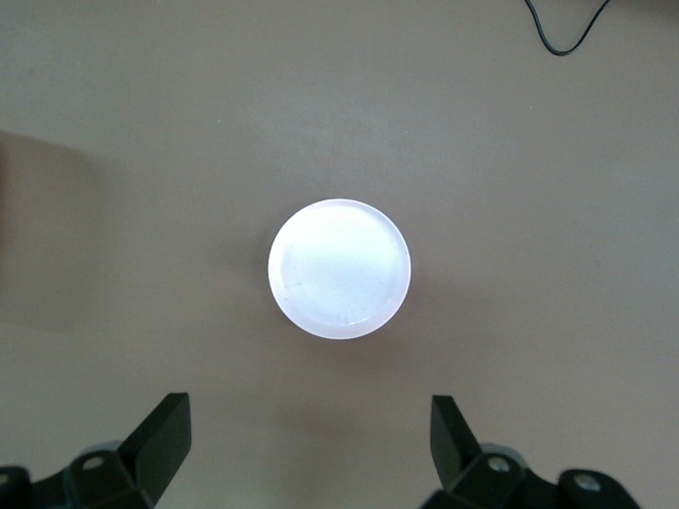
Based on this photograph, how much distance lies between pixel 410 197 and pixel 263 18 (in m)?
0.291

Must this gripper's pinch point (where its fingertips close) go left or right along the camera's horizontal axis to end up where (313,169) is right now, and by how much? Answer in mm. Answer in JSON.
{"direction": "left", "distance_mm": 26}

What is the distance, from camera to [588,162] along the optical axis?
52.4 cm

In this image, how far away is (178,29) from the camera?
0.514m

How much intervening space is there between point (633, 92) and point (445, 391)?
458 millimetres

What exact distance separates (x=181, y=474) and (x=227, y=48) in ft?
1.967

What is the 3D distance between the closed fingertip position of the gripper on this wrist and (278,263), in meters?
0.387

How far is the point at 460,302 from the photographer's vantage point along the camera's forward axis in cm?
55.5

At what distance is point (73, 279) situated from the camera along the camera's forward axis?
56.4cm

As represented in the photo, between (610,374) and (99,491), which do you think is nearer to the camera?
(99,491)

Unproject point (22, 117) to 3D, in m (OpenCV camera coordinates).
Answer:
(-0.420, -0.183, 0.534)

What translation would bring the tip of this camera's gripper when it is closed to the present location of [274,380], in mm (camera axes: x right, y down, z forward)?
(-85, 115, 414)

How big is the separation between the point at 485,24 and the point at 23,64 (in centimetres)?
58.9

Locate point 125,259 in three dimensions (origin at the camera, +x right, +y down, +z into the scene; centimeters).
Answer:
(-29.6, 0.4, 55.8)

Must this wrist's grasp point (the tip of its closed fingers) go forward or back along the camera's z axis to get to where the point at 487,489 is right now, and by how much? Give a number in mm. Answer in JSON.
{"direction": "back", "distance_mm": 68}

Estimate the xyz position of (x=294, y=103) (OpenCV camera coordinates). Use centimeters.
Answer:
(-6.1, -19.5, 52.3)

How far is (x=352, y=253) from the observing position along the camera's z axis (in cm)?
54.5

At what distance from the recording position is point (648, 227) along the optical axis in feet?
1.751

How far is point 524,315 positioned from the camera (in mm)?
555

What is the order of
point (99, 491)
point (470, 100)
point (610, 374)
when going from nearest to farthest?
point (99, 491), point (470, 100), point (610, 374)

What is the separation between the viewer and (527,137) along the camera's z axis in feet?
1.712

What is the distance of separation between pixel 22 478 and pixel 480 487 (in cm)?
13.5

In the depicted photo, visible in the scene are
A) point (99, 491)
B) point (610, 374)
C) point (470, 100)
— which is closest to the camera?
point (99, 491)

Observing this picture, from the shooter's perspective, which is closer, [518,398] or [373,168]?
[373,168]

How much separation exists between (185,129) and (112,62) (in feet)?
0.407

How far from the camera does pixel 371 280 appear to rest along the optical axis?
550 mm
